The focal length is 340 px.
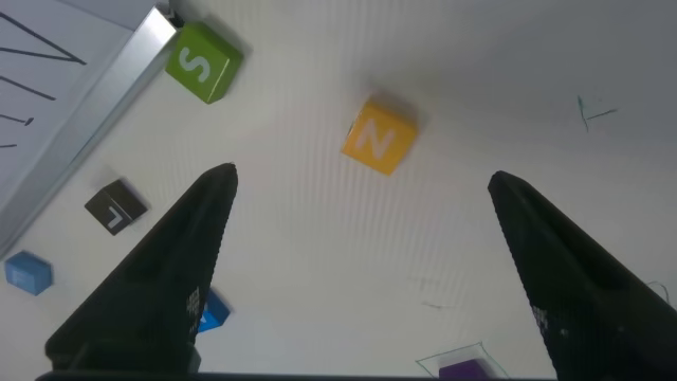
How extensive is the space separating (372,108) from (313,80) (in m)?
0.04

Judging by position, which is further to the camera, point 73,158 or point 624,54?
point 73,158

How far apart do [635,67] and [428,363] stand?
22.3cm

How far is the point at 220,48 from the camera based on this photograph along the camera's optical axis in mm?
173

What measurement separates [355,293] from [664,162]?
18.6 cm

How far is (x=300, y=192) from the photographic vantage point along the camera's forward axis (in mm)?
216

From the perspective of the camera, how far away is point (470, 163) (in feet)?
0.60

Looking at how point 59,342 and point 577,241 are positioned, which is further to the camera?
point 577,241

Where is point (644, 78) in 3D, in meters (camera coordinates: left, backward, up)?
(-0.136, -0.150, 0.051)

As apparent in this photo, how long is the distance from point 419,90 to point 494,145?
4.9cm

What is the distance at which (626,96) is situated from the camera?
155 millimetres

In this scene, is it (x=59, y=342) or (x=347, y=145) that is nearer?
(x=59, y=342)

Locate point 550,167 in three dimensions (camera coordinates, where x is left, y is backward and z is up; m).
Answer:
(-0.111, -0.176, 0.014)

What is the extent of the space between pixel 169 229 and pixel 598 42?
185mm

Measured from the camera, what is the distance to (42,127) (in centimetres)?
20.7

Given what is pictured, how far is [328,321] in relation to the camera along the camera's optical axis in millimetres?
263

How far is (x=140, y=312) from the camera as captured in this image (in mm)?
70

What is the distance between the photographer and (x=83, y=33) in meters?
0.17

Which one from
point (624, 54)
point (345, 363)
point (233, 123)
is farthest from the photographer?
point (345, 363)

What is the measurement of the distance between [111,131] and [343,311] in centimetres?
20.3

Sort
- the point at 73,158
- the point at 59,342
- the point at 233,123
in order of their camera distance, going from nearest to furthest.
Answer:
the point at 59,342
the point at 233,123
the point at 73,158

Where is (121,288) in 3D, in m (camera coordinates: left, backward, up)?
(0.047, -0.075, -0.021)

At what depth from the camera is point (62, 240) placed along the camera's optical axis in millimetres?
292
